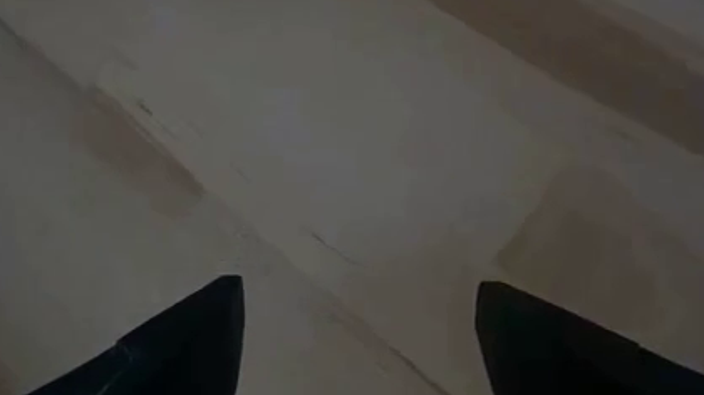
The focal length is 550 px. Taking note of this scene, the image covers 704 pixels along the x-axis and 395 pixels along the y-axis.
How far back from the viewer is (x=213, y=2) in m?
0.225

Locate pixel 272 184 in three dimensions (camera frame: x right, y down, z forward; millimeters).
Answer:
(-32, -5, 214)

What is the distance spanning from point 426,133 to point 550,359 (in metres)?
0.133

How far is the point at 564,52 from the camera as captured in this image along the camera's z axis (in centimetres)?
19.8

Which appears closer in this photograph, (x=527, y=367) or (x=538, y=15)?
(x=527, y=367)

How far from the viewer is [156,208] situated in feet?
0.731

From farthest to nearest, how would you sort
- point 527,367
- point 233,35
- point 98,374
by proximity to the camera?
1. point 233,35
2. point 527,367
3. point 98,374

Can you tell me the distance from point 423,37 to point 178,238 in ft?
0.411

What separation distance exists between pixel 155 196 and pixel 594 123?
17.1cm

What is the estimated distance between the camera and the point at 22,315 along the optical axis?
231 mm

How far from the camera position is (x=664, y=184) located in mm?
189

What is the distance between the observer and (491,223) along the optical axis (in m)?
0.198

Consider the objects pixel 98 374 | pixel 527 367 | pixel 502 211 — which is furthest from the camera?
pixel 502 211

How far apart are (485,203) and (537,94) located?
0.043 m

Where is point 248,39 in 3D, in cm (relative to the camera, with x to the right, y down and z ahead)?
(-4.2, -6.5, 22.1)

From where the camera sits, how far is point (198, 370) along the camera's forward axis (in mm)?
75

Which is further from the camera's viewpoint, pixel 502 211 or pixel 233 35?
pixel 233 35

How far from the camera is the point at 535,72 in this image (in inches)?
7.85

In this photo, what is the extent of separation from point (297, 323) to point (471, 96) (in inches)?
4.23

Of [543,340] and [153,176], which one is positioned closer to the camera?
[543,340]

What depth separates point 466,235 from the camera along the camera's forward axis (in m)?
0.199

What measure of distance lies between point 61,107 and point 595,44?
0.219m

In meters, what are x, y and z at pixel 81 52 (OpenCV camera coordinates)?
(-0.121, -0.065, 0.235)
